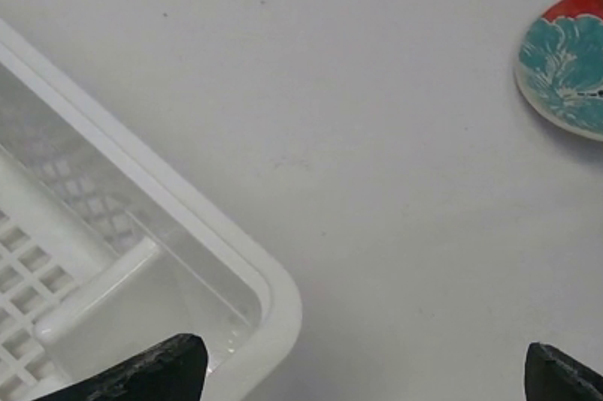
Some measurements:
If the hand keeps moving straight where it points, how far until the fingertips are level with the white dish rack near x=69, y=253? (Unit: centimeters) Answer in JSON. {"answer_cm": 17.0}
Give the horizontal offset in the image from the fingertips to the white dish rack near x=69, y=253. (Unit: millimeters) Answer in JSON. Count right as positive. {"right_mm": -195}
